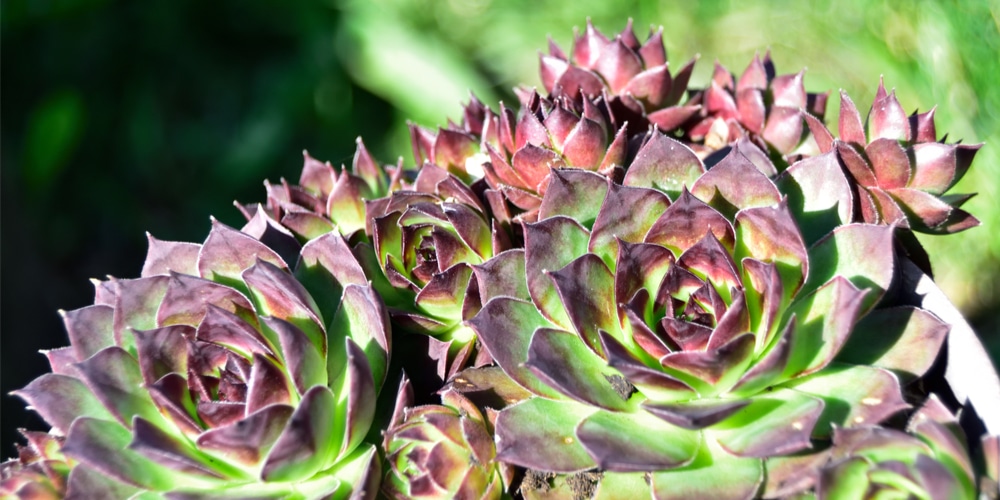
**whether the succulent rosette at column 434, row 261 is farther from the viewer than the green leaf at column 636, row 442
(1) No (2) Yes**
(2) Yes

**Find the distance between the tall rosette at column 622, row 76 and the camera.
(1) 9.3 in (2) 18.5 in (3) 4.6 in (4) 2.3 in**
(1) 9.3 in

**what is distance of the purple-tipped leaf at column 305, row 439 to the camera
(1) 11.3 in (2) 6.9 in**
(2) 6.9 in

**The fleshy leaf at column 117, row 455 — depth?
(1) 30.4 in (2) 7.1 in (3) 14.7 in**
(2) 7.1 in

**The spot at pixel column 115, row 379 is less than 10 in from camera, true?
(1) No (2) Yes**
(2) Yes

